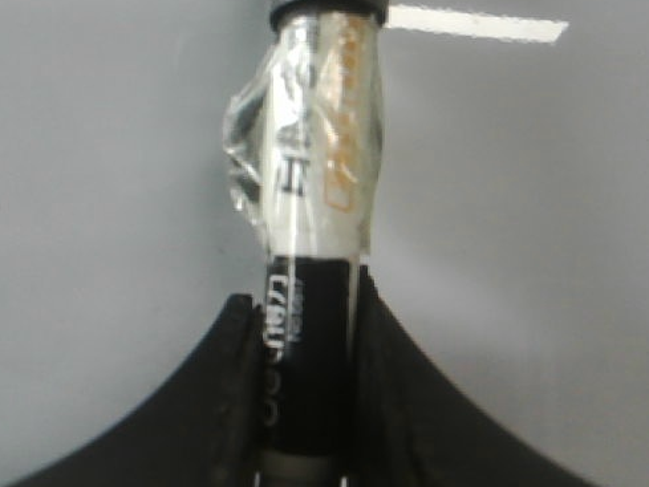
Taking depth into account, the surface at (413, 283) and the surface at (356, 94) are 5cm apart.
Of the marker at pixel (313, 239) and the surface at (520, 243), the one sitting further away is the surface at (520, 243).
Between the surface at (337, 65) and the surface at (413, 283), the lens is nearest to the surface at (337, 65).
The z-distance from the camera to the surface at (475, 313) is 15cm.
